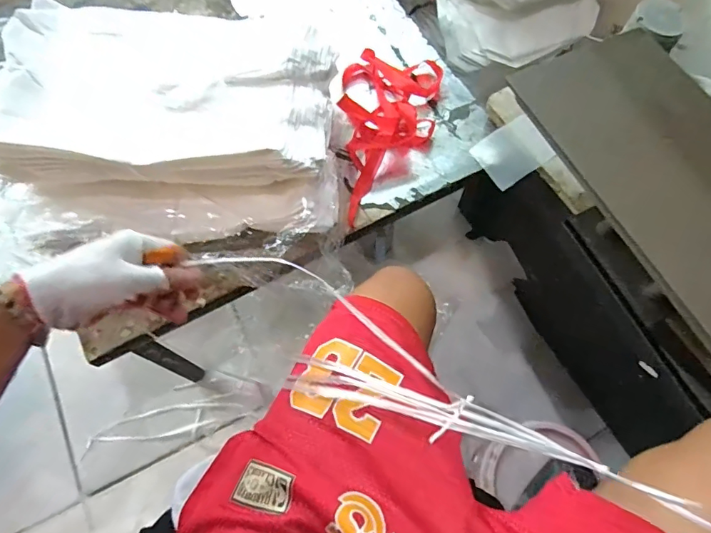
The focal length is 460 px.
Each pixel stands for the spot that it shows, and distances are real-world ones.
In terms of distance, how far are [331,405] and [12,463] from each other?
0.882 metres

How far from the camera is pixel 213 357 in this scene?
105.0cm

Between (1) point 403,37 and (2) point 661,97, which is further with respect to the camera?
(1) point 403,37

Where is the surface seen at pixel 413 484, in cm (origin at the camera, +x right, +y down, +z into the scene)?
(5.4, 19.9, 41.8)

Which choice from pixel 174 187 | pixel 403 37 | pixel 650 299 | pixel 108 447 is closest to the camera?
pixel 650 299

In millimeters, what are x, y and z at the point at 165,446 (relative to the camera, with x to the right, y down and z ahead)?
(-390, 373, 995)

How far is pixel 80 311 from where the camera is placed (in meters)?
0.409

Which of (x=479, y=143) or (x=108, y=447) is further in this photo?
(x=108, y=447)

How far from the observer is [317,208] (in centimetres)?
67.9

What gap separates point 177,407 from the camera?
102.6 cm

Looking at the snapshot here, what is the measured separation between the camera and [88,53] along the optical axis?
76.3 cm

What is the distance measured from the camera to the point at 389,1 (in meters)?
0.949

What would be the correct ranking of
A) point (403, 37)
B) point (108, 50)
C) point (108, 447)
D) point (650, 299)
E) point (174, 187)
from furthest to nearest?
point (108, 447), point (403, 37), point (108, 50), point (174, 187), point (650, 299)

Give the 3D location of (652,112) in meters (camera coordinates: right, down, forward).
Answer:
(0.445, -0.230, 0.652)

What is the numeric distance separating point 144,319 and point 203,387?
37.7 centimetres

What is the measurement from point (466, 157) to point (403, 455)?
54.3 cm

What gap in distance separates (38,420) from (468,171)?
3.282 ft

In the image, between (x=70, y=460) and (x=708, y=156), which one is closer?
(x=708, y=156)

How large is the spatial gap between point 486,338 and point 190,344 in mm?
663

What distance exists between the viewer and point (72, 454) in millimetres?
998

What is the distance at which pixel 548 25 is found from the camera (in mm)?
1068

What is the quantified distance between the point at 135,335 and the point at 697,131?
86.1 centimetres

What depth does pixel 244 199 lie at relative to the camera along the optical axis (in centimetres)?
70.0
